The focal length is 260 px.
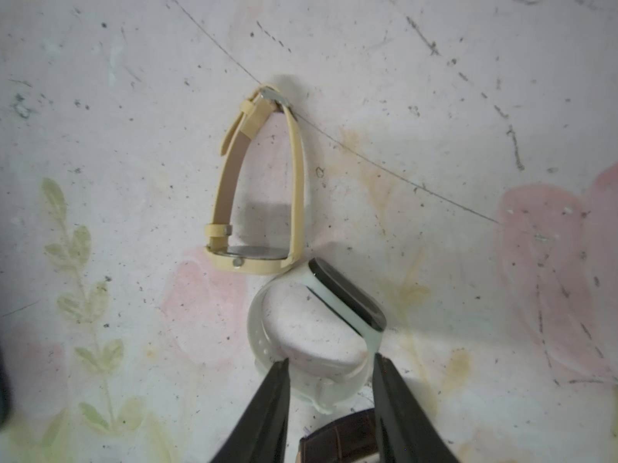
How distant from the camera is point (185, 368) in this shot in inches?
6.48

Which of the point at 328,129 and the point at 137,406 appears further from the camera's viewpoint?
the point at 137,406

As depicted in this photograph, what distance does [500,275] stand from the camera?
11.7 centimetres

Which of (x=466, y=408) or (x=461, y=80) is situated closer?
(x=461, y=80)

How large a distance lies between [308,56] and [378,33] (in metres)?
0.033

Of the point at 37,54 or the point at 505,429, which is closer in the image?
the point at 505,429

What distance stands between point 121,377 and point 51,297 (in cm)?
6.5

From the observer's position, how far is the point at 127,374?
0.175m

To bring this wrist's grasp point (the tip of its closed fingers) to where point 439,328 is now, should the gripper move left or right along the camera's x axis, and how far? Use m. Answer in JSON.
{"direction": "right", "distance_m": 0.058}

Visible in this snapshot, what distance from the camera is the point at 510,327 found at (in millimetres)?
119

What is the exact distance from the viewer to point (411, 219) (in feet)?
0.401

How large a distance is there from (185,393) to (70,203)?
4.98 inches

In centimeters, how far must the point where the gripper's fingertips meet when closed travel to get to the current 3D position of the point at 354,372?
5.2

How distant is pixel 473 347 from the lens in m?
0.124

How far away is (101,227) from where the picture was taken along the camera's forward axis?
16.3cm

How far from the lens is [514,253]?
0.374ft

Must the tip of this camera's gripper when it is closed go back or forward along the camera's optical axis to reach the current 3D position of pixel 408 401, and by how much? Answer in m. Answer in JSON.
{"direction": "back", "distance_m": 0.026}

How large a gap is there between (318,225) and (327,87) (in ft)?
0.202

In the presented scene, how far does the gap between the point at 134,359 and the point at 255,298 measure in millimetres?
101

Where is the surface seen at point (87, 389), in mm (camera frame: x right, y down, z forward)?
(-144, 97, 184)

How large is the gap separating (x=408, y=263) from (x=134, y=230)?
0.505 feet

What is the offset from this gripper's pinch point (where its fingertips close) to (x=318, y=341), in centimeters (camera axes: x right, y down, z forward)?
(-0.3, 0.7, 4.7)

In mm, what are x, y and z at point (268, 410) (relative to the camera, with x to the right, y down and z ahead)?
(-10, 45, 71)

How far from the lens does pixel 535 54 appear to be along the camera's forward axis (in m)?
0.101

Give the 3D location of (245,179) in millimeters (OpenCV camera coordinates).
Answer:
(-32, -25, 138)

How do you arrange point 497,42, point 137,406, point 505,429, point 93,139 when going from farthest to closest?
point 137,406 → point 93,139 → point 505,429 → point 497,42

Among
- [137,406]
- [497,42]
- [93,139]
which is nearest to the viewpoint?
[497,42]
